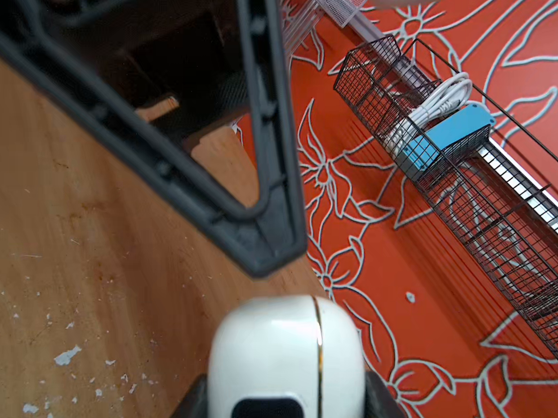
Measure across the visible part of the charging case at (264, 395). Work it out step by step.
True size ~ 4.3 cm
Opposite edges: (207, 395), (364, 395)
Size in the image = 364 - 207 = 157 px
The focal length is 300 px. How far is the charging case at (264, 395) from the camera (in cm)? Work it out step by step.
Distance from the camera = focal length * true size / size in the image = 300 * 4.3 / 157 = 8.2 cm
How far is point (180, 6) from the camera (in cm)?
6.9
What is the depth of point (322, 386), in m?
0.079
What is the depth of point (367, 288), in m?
0.632
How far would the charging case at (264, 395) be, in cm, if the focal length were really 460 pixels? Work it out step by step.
Distance from the camera = focal length * true size / size in the image = 460 * 4.3 / 157 = 12.6 cm
